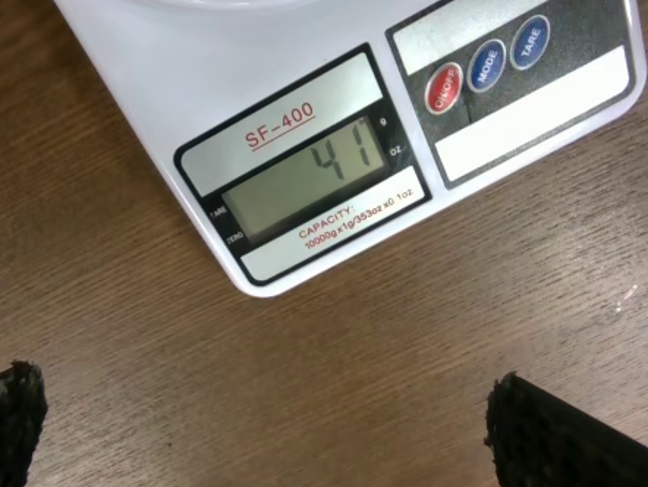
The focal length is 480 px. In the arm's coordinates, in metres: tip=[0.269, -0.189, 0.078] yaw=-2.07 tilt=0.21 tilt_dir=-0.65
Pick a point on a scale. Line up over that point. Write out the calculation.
Scale: pixel (337, 91)
Going straight down, the gripper lands at: (266, 276)
Error right in the image ≈ 0.022 m
Error up in the image ≈ 0.062 m
Image right, in the arm's axes = (cos(yaw), sin(yaw)) = (cos(-2.07), sin(-2.07)) = (-0.479, -0.878)
Image up, in the arm's axes = (-sin(yaw), cos(yaw)) = (0.878, -0.479)
Move = error right * image right + error up * image up = 0.022 * (-0.479, -0.878) + 0.062 * (0.878, -0.479) = (0.044, -0.049) m
Target = tip + move = (0.269, -0.189) + (0.044, -0.049) = (0.313, -0.238) m
Distance to move = sqrt(0.044^2 + (-0.049)^2) = 0.066 m
Already lined up (within 0.02 m)? 0.066 >= 0.02, so no
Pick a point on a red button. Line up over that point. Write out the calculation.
Red button: pixel (444, 84)
Going straight down, the gripper lands at: (266, 276)
Error right in the image ≈ 0.055 m
Error up in the image ≈ 0.064 m
Image right, in the arm's axes = (cos(yaw), sin(yaw)) = (cos(-2.07), sin(-2.07)) = (-0.479, -0.878)
Image up, in the arm's axes = (-sin(yaw), cos(yaw)) = (0.878, -0.479)
Move = error right * image right + error up * image up = 0.055 * (-0.479, -0.878) + 0.064 * (0.878, -0.479) = (0.030, -0.079) m
Target = tip + move = (0.269, -0.189) + (0.030, -0.079) = (0.299, -0.268) m
Distance to move = sqrt(0.030^2 + (-0.079)^2) = 0.085 m
Already lined up (within 0.02 m)? 0.085 >= 0.02, so no
